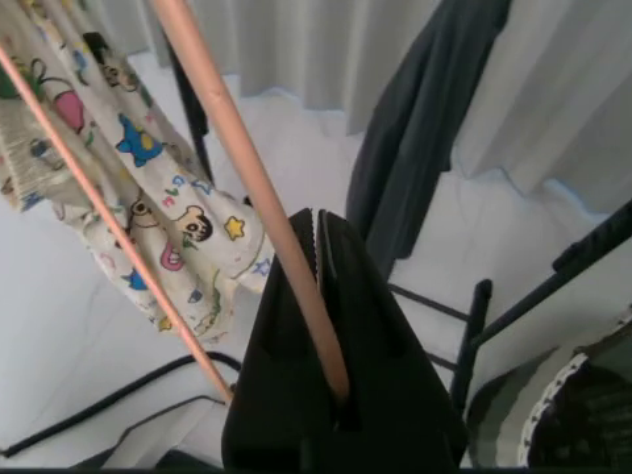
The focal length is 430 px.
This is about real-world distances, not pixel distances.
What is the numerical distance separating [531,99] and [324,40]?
2.006 feet

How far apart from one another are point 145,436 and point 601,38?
4.169ft

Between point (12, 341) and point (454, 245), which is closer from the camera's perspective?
point (12, 341)

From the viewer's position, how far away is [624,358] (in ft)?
3.076

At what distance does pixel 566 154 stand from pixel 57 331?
149.8 centimetres

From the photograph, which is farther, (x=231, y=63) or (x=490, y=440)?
(x=231, y=63)

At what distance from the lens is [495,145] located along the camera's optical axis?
131.7 centimetres

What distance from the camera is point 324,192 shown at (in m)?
1.372

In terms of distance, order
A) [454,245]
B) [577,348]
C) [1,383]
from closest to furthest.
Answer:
[577,348] < [1,383] < [454,245]

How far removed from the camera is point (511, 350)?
45.54 inches

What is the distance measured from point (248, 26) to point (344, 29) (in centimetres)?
32.0

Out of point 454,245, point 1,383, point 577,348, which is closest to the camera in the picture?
point 577,348

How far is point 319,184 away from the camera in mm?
1386

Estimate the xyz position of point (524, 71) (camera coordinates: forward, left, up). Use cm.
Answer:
(110.2, -52.2, 41.6)

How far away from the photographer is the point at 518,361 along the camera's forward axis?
113.9 centimetres

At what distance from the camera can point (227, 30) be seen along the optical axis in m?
1.428

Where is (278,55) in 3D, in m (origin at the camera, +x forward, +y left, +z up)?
(1.462, 0.132, 0.629)

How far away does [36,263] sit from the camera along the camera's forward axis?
116.0 centimetres

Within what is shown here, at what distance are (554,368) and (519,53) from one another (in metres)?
0.787

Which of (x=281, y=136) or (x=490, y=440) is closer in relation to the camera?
(x=490, y=440)

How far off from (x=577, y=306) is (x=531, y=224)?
0.891ft

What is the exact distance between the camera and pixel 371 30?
1.180 m

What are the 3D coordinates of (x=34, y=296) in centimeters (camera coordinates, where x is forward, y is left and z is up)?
(111.1, 78.4, -16.7)
